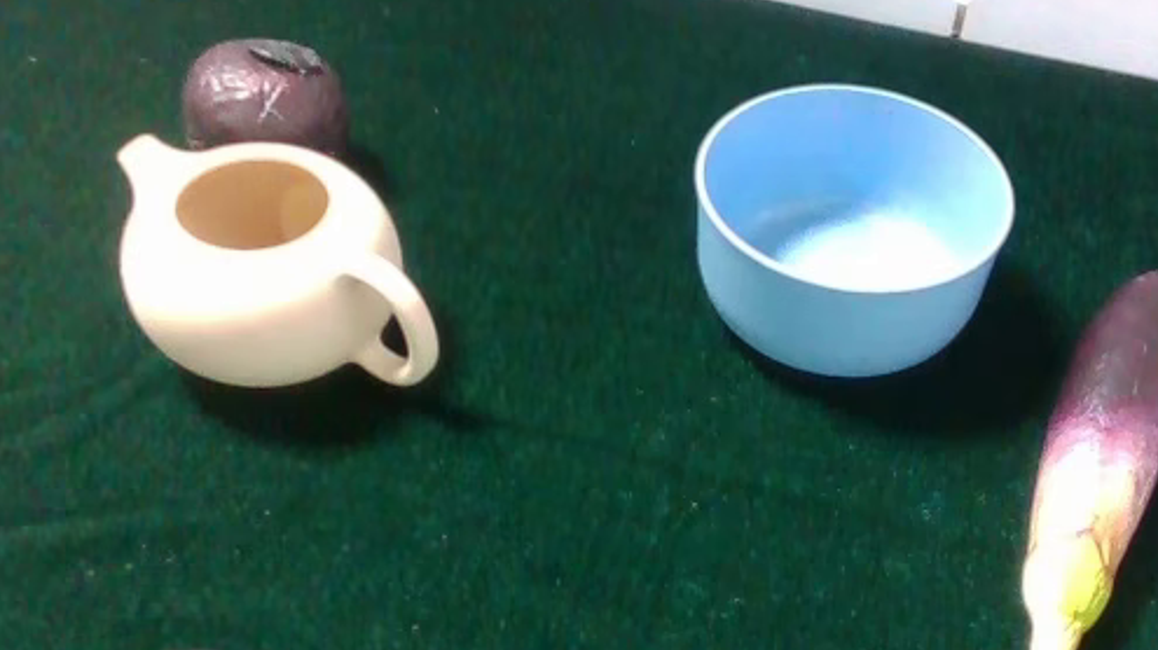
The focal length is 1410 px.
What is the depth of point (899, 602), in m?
0.448
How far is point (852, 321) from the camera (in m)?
0.475
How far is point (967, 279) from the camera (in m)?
0.477
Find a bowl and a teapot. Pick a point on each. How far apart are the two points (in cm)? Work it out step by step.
Bowl: at (857, 211), depth ≈ 56.7 cm
Teapot: at (263, 277), depth ≈ 44.5 cm
Difference in the image plane ≈ 20.1 cm
Depth difference = 56.7 - 44.5 = 12.2 cm
Total distance = sqrt(difference in the image plane^2 + depth difference^2) = sqrt(20.1^2 + 12.2^2) = 23.5 cm
